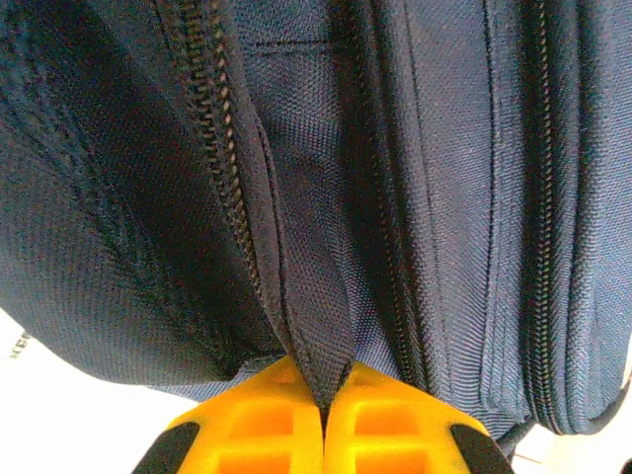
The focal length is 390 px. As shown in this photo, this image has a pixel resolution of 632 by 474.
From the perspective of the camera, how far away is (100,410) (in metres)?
0.158

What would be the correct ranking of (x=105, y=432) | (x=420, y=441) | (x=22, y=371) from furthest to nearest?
(x=105, y=432) → (x=22, y=371) → (x=420, y=441)

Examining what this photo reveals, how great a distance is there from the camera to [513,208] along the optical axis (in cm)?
10.2

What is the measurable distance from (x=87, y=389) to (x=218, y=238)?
111 mm

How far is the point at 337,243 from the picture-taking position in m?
0.097

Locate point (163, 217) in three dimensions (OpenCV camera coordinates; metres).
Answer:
(-0.034, -0.005, 0.088)

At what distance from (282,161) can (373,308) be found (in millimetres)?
46

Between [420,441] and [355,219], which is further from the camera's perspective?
[355,219]

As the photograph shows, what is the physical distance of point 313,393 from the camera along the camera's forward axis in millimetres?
72

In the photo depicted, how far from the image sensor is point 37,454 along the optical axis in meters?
0.147

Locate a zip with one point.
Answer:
[212, 129]

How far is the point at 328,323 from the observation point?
0.256ft

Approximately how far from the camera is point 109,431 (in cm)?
16.2

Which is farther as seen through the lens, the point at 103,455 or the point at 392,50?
the point at 103,455

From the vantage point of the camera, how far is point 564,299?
0.104 meters

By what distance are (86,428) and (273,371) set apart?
0.396ft

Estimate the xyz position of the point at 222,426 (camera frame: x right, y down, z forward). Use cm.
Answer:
(-1.5, 3.1, 6.4)

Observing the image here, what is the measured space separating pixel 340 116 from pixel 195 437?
0.227 feet
